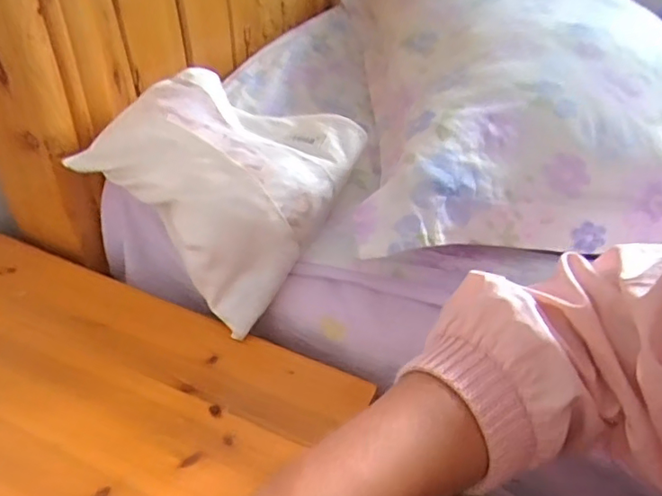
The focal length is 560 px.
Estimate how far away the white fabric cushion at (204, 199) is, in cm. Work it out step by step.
Edge pixels: (67, 156), (246, 337)
Real span ~ 21.9 cm
Span in the image = sqrt((246 - 67)**2 + (337 - 156)**2) = 255 px
Distance from the camera = focal length * real span / span in the image = 560 * 21.9 / 255 = 48.1 cm
